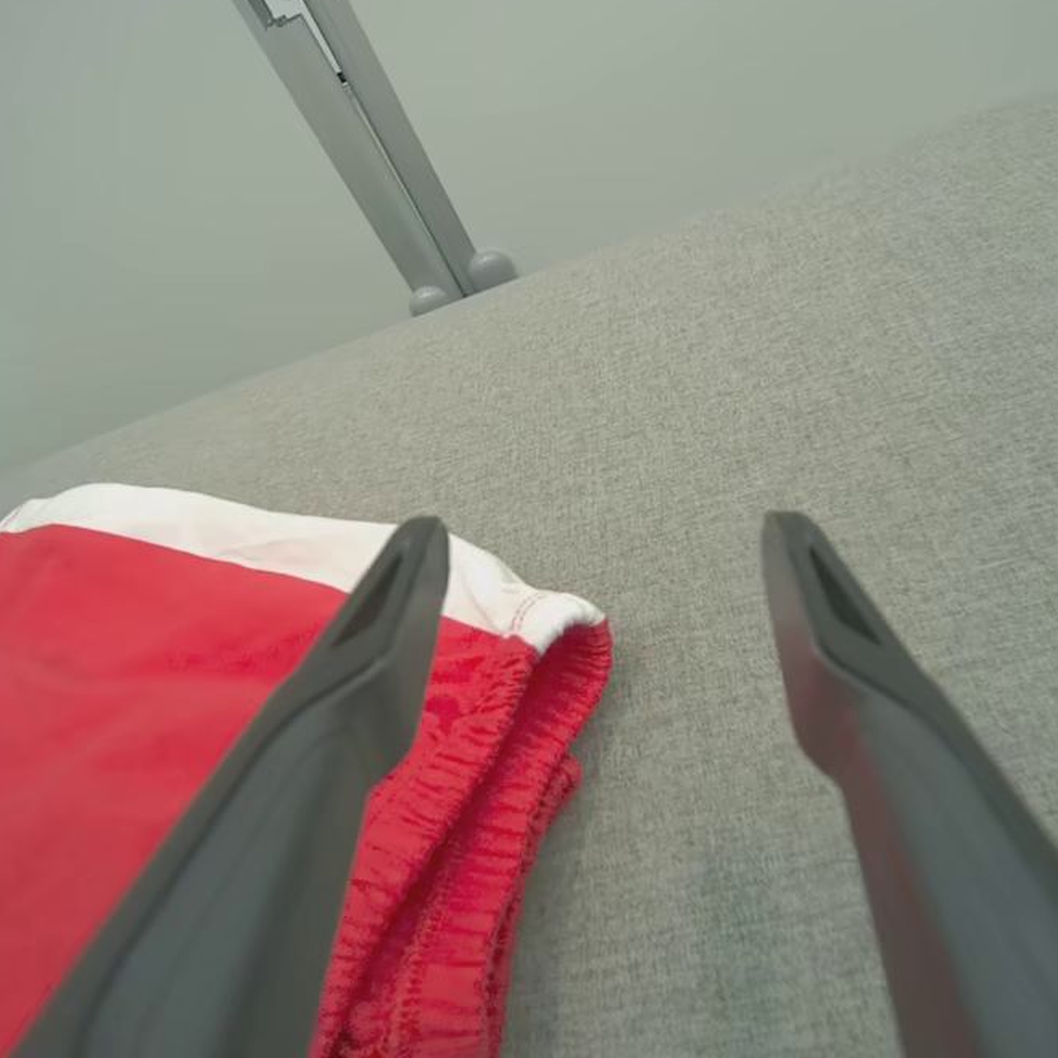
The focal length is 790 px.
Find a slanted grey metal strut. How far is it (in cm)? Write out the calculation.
Pixel: (351, 110)
Edge pixels: (301, 113), (380, 66)
Size in pixels = √((380 - 301)² + (113 - 66)²) = 92 px
True size ≈ 6.9 cm
Distance = focal length · true size / size in pixels = 790 · 6.9 / 92 = 59.2 cm
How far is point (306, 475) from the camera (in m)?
0.299
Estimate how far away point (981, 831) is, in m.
0.062
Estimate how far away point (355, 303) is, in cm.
69.8
